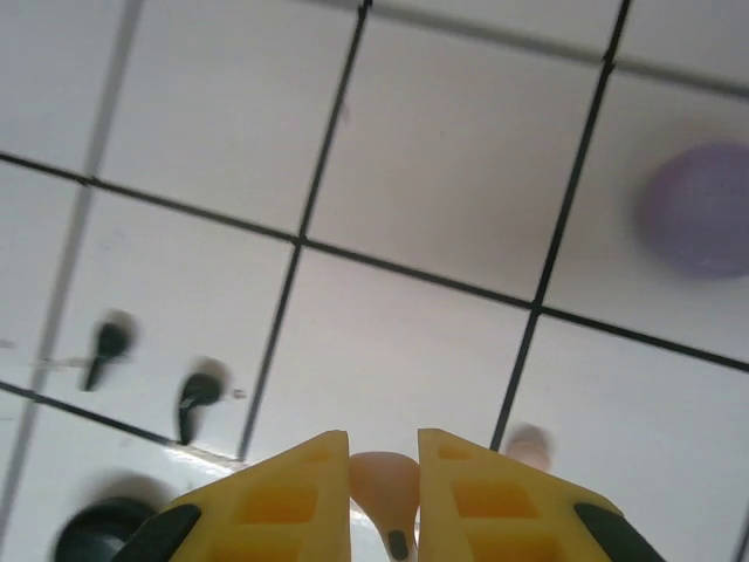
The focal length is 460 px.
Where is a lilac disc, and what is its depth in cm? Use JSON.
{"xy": [693, 211], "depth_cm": 16.0}
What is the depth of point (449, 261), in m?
0.187
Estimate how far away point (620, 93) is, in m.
0.179
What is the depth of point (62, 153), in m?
0.204
